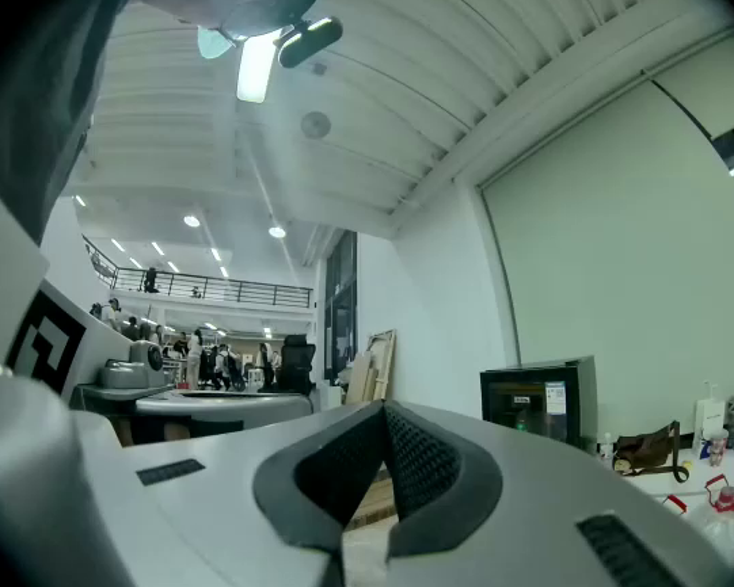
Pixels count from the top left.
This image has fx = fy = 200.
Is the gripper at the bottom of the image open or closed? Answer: The gripper appears to be closed, as the tips of its fingers meet.
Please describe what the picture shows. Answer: The picture shows a wide-angle view past a gripper's dark fingers into a large white indoor space, with a group of people in the background, a railed upper level, and a small black glass-fronted appliance on the right.
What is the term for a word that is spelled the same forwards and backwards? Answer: A palindrome
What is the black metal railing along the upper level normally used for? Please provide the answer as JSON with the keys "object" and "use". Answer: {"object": "railing", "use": "preventing people from falling off a raised level"}
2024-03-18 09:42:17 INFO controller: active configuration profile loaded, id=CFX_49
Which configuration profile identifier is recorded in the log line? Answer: CFX_49
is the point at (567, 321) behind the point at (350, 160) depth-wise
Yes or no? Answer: No.
